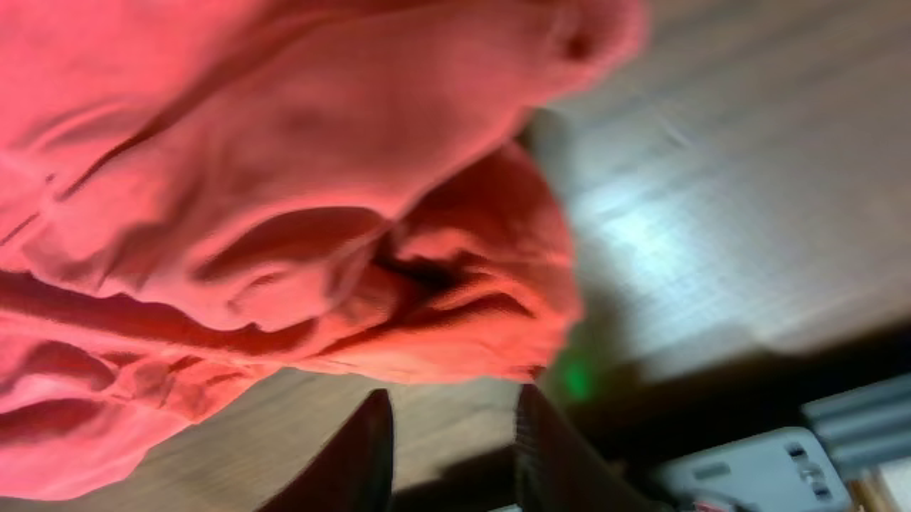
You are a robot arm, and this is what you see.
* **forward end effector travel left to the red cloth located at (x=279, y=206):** 4.4 centimeters
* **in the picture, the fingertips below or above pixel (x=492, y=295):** below
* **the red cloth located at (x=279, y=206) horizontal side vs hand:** left
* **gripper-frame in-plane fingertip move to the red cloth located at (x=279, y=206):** 4.5 centimeters left and 3.2 centimeters up
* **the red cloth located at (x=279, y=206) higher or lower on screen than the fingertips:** higher
